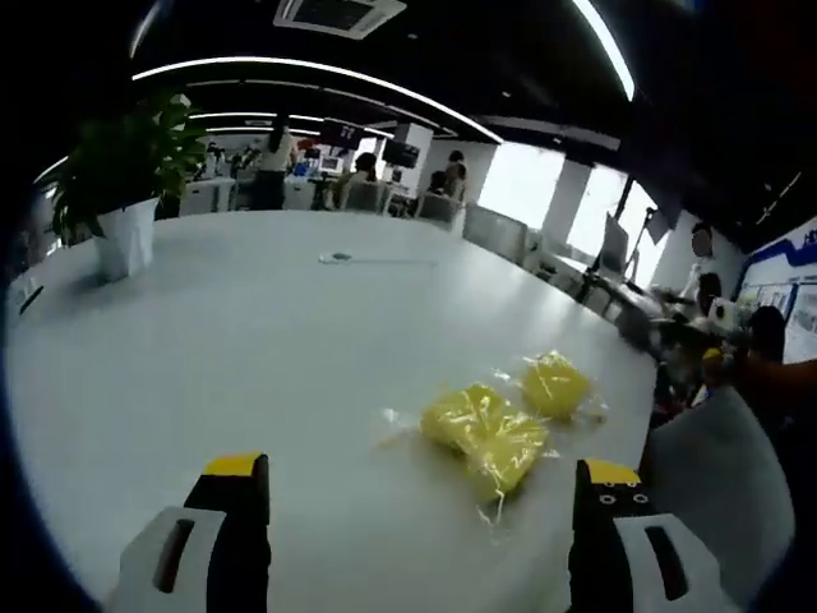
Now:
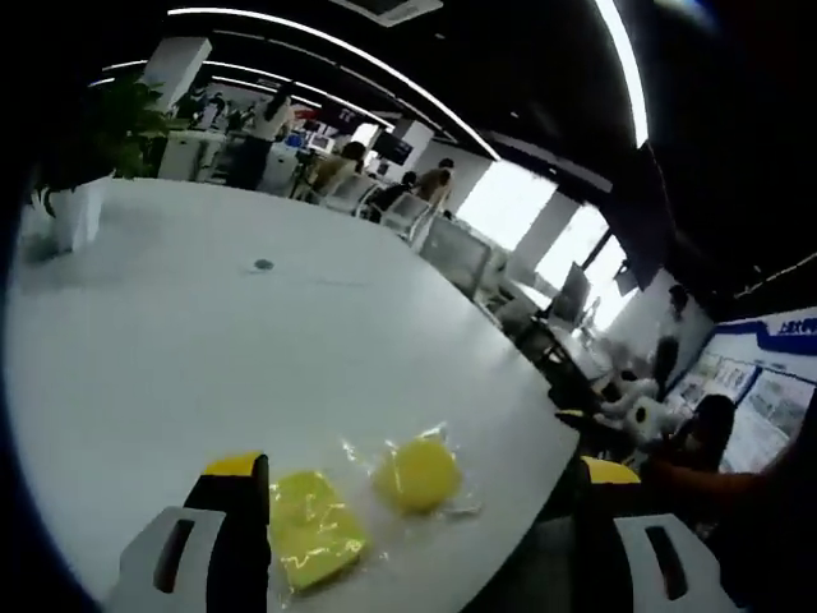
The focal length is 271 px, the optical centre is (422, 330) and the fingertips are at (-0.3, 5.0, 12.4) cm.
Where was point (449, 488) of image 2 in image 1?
[585, 394]
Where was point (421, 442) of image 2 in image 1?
[554, 357]
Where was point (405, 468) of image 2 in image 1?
[548, 378]
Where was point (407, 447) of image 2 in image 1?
[544, 361]
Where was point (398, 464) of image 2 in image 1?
[542, 374]
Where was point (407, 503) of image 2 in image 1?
[557, 409]
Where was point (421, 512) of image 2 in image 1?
[565, 419]
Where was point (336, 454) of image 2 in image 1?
[486, 375]
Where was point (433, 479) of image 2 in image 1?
[572, 387]
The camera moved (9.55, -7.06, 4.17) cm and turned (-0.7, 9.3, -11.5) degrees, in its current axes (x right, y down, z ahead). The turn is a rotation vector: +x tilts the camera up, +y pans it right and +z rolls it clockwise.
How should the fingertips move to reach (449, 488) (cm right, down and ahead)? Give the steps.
Match in image 1: (585, 394)
Lens distortion: too large to triangulate
Depth ≈ 25.1 cm
Right of the camera ≈ 3.0 cm
Down from the camera ≈ 16.7 cm
Offset = (right, down, depth) - fingertips = (3.0, 16.7, 25.1) - (-0.3, 5.0, 12.4) = (3.3, 11.7, 12.7) cm
Would the fingertips close on that exact spot? no
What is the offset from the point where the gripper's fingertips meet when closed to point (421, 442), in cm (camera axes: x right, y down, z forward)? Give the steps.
Match in image 1: (554, 357)
Lens distortion: too large to triangulate
Depth ≈ 27.3 cm
Right of the camera ≈ 0.0 cm
Down from the camera ≈ 12.0 cm
Offset = (right, down, depth) - fingertips = (0.0, 12.0, 27.3) - (-0.3, 5.0, 12.4) = (0.3, 7.0, 14.9) cm
Would the fingertips close on that exact spot? no
